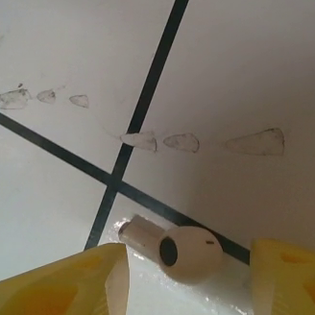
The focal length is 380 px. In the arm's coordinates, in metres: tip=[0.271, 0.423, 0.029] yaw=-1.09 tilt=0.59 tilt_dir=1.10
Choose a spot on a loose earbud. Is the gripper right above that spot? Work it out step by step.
Loose earbud: pixel (189, 252)
Where the gripper would land: (187, 261)
Gap right in the image ~ 0.001 m
Gap up in the image ~ 0.002 m
Image right, in the arm's axes = (cos(yaw), sin(yaw)) = (cos(-1.09), sin(-1.09)) = (0.462, -0.887)
Image up, in the arm's axes = (-sin(yaw), cos(yaw)) = (0.887, 0.462)
Move = gap right * image right + gap up * image up = 0.001 * (0.462, -0.887) + 0.002 * (0.887, 0.462) = (0.002, 0.000) m
Goal = tip + move = (0.271, 0.423) + (0.002, 0.000) = (0.273, 0.423) m
Length of the move = sqrt(0.002**2 + 0.000**2) = 0.002 m
Lined up (within 0.02 m)? 0.002 < 0.02, so yes
